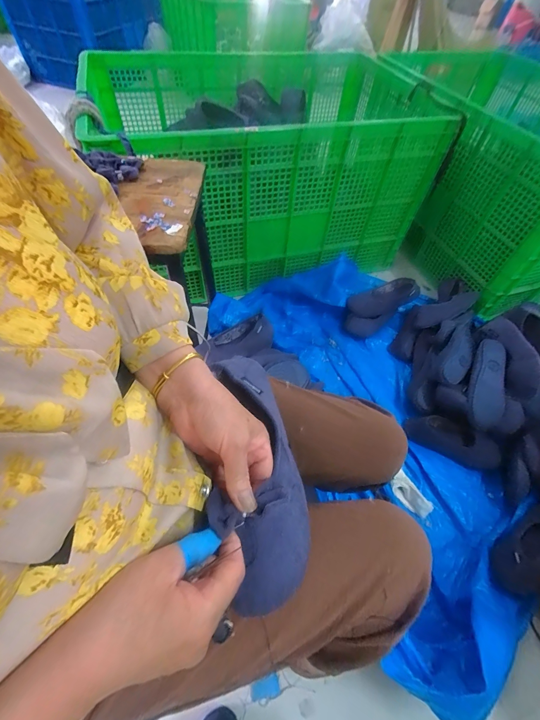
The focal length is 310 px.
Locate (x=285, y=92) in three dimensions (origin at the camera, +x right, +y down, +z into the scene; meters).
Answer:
(0.060, -1.062, 1.218)

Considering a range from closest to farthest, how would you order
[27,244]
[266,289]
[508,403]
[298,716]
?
[27,244]
[298,716]
[508,403]
[266,289]

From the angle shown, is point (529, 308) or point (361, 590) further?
point (529, 308)

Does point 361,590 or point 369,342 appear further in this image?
point 369,342

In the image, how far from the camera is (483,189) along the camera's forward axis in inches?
42.38

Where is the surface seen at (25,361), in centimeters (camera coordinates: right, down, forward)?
(-11.9, 0.1, 14.9)

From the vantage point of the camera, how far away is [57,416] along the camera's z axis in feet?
0.502

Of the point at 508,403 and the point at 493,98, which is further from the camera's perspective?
the point at 493,98

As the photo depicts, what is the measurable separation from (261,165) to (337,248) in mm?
459

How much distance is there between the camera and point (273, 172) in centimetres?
84.7

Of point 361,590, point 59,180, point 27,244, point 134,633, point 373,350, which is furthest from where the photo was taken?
point 373,350

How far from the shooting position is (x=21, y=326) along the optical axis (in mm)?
151

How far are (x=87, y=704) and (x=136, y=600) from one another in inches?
2.09

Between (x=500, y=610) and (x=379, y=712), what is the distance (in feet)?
0.998

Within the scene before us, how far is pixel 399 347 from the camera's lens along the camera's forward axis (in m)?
1.065

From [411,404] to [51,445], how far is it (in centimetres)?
93.2

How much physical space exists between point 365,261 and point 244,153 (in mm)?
686

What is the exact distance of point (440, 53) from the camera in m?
1.326

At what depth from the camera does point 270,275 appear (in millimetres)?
1150

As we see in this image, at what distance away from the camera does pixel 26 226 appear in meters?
0.158

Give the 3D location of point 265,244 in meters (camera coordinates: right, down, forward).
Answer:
(-0.015, -0.390, 1.033)

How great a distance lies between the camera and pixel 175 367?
0.280 meters

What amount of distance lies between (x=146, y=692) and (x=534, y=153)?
135.2 centimetres
